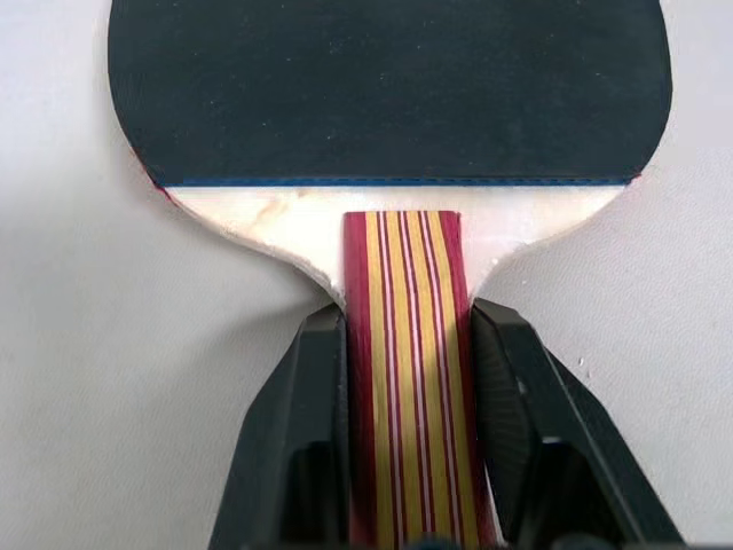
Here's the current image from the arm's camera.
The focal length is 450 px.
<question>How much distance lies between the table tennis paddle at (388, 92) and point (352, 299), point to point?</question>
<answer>2.1 in</answer>
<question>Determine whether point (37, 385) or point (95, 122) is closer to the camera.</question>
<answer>Point (37, 385)</answer>
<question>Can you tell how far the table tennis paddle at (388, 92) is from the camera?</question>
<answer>4.2 in</answer>
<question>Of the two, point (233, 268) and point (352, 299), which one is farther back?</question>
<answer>Point (233, 268)</answer>
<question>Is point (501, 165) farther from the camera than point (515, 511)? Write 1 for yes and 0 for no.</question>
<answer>1</answer>
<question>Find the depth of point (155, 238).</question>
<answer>4.4 in</answer>
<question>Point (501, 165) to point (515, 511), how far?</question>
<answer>2.9 in</answer>
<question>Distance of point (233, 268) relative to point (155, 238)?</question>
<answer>0.8 in</answer>
